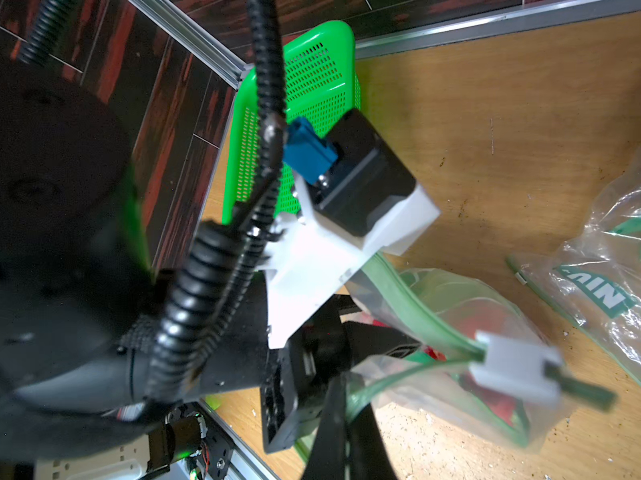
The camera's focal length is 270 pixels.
**How far is point (x=516, y=75) to point (x=521, y=459)? Use centimeters. Leave out the unit.**
43.7

**distance from camera to point (x=383, y=229)? Use centimeters. Leave out the unit.**
9.2

**Distance of point (x=135, y=55) from the lens? Use centimeters. Leave out the unit.**
62.7

**Which is the more distant of point (x=224, y=69) and point (x=521, y=459)?**
point (x=224, y=69)

